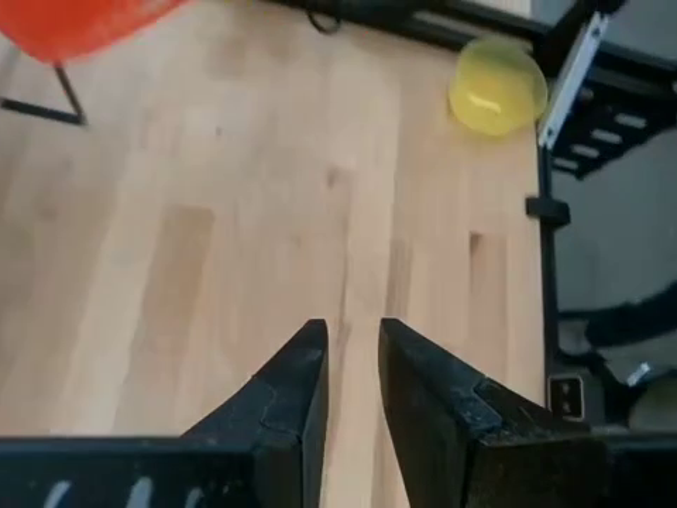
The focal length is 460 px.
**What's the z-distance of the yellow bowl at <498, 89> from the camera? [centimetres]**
Roughly 57 centimetres.

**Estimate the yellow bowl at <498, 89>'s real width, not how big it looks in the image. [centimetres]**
Approximately 12 centimetres.

